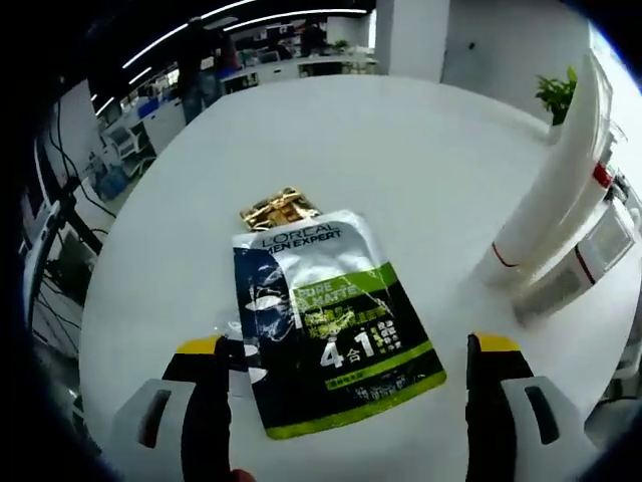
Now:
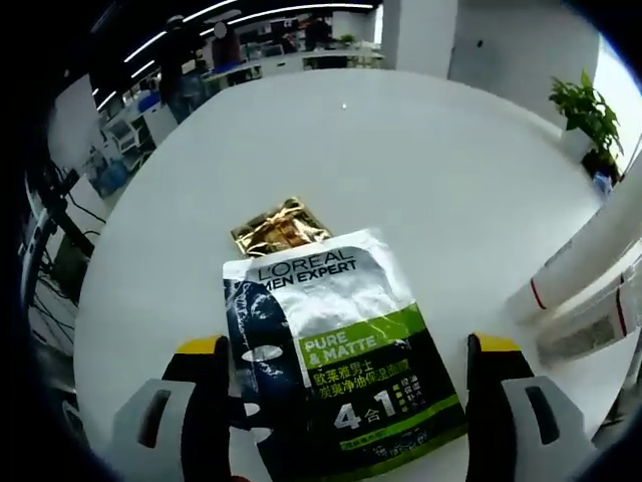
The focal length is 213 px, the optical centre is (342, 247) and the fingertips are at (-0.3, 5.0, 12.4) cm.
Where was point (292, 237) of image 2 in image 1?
[290, 216]
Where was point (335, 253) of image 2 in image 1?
[324, 226]
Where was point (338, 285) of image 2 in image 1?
[326, 248]
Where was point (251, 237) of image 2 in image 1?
[256, 217]
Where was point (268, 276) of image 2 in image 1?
[270, 244]
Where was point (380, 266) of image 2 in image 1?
[361, 235]
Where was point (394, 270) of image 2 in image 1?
[372, 238]
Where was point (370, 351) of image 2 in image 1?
[351, 298]
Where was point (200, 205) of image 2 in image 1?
[209, 195]
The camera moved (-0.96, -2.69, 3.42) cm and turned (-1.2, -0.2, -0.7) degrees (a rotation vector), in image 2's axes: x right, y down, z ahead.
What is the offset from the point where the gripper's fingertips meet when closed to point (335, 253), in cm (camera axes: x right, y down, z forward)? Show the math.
Match in image 1: (324, 226)
Lens distortion: small
Without the rotation = (324, 226) rotated by (1.2, 0.2, 0.7) degrees = (325, 221)
Parallax in y = 221 - 253 = -32 px
Pixels from centre = 221 - 247 = -26 px
Depth = (focal length * move down - pixels from centre * move ahead) / parallax = (213 * (-2.69) - (-26) * 3.42) / (-32) = (-572.97 - (-88.92)) / (-32) = -484.05 / (-32) = 15.1 cm
Right of the camera = (x - centre x) * depth / focal length = (335 - 342) * 15.1 / 213 = -0.5 cm
Down from the camera = (y - centre y) * depth / focal length = (253 - 247) * 15.1 / 213 = 0.4 cm
From the fingertips = (right, down, depth) - fingertips = (-0.5, 0.4, 15.1) - (-0.3, 5.0, 12.4) = (-0.2, -4.6, 2.7) cm
Would the fingertips close on that exact spot? no
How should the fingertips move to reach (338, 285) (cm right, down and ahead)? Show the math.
Match in image 1: (326, 248)
Lens distortion: small
Without the rotation = (326, 248) rotated by (1.2, 0.2, 0.7) degrees = (327, 243)
Parallax in y = 243 - 285 = -42 px
Pixels from centre = 243 - 247 = -4 px
Depth = (focal length * move down - pixels from centre * move ahead) / parallax = (213 * (-2.69) - (-4) * 3.42) / (-42) = (-572.97 - (-13.68)) / (-42) = -559.29 / (-42) = 13.3 cm
Right of the camera = (x - centre x) * depth / focal length = (338 - 342) * 13.3 / 213 = -0.2 cm
Down from the camera = (y - centre y) * depth / focal length = (285 - 247) * 13.3 / 213 = 2.4 cm
From the fingertips = (right, down, depth) - fingertips = (-0.2, 2.4, 13.3) - (-0.3, 5.0, 12.4) = (0.1, -2.6, 0.9) cm
Would the fingertips close on that exact spot? no
